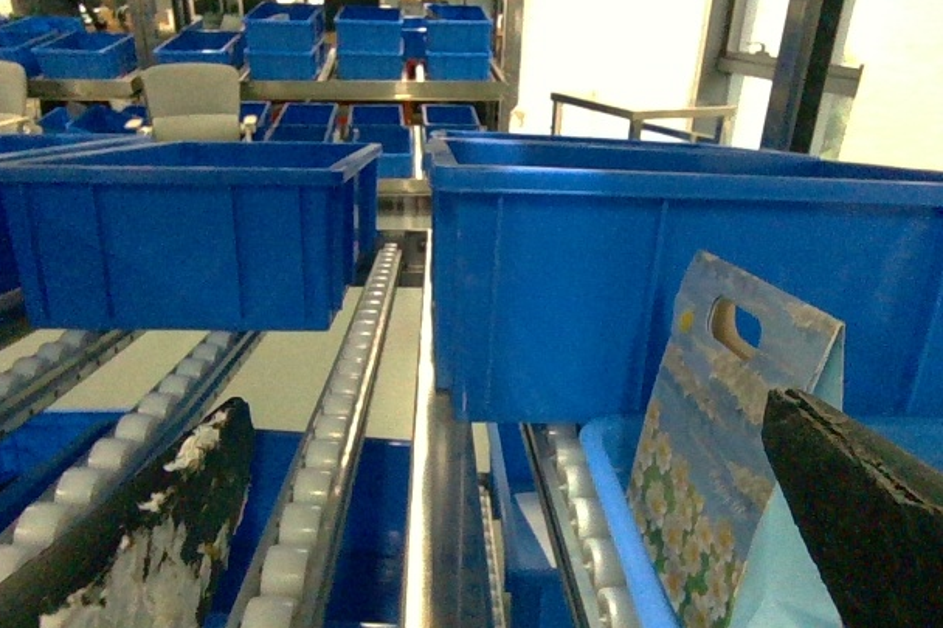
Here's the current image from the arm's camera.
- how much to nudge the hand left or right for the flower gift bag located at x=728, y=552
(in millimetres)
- Around 101mm right.
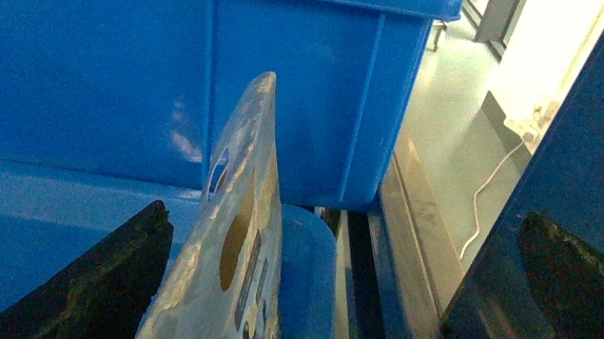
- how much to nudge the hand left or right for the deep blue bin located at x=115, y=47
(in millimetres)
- Around 127mm left.
